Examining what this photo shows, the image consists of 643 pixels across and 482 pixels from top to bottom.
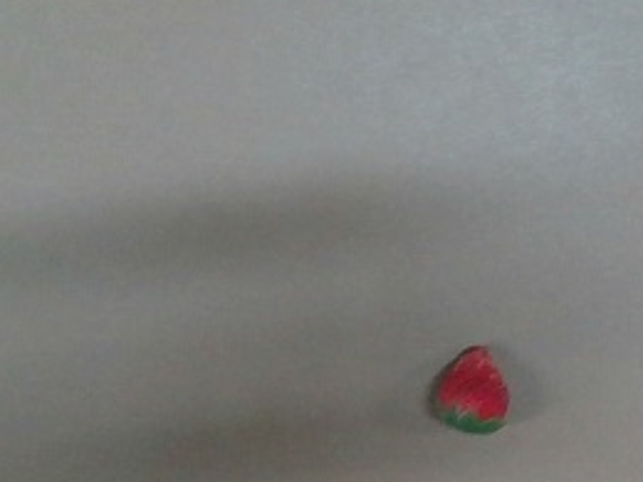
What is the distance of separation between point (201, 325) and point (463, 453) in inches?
5.22

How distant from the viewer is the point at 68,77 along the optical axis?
1.402 ft

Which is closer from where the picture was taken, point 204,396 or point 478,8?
point 478,8

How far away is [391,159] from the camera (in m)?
0.42

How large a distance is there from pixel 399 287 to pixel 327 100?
3.42 inches

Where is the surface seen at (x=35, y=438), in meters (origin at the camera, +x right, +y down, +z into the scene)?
(-0.131, 0.092, 0.449)

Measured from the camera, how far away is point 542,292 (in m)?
0.42

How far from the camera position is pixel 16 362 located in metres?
0.45

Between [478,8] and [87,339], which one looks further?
[87,339]

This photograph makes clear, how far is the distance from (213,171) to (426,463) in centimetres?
16.2

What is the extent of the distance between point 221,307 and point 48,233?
0.08m

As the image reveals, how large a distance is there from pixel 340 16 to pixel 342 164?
62mm

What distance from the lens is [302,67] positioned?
0.42m

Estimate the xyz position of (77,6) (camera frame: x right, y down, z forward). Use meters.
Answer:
(-0.101, -0.098, 0.423)

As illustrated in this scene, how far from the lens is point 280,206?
42.5cm

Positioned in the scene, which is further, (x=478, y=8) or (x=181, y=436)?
(x=181, y=436)

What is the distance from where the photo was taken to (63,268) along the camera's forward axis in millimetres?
438

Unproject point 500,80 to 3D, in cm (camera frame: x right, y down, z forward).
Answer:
(7.7, -6.8, 41.0)

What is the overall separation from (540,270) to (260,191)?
0.13 m

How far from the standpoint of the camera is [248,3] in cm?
41.6

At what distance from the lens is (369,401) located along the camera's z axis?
1.416 ft
